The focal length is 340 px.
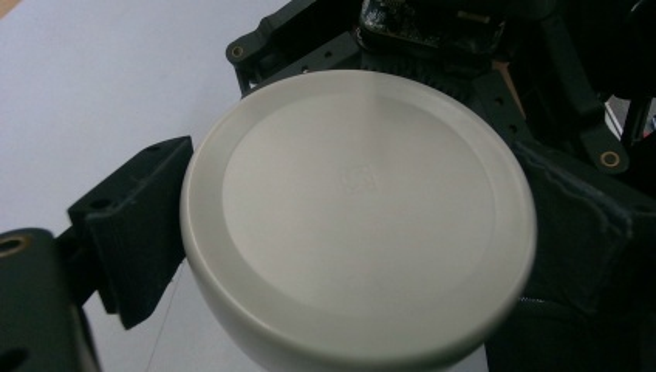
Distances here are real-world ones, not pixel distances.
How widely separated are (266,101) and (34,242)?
57 mm

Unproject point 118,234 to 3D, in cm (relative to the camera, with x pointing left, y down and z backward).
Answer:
(4.1, 0.9, -6.5)

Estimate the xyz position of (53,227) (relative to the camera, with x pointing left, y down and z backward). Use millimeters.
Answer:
(201, 30, -244)

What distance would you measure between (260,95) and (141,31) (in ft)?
1.263

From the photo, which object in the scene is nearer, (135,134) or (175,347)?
(175,347)

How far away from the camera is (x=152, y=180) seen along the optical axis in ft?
0.242

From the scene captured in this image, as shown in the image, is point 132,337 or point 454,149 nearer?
point 454,149

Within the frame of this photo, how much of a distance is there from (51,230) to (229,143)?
0.794ft

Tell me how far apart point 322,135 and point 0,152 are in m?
0.337

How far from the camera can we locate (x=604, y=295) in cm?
6.8

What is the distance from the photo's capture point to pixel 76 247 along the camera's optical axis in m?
0.066

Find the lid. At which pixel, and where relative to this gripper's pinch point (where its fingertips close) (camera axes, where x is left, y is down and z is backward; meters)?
(356, 211), offset (-0.002, 0.010, 0.033)

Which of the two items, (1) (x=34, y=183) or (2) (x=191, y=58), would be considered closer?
(1) (x=34, y=183)

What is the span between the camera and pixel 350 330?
0.199 ft

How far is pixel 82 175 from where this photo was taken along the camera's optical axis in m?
0.269

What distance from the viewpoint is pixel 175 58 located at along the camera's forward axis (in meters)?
0.357

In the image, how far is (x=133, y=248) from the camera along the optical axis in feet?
0.224

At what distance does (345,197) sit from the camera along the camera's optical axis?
0.249ft
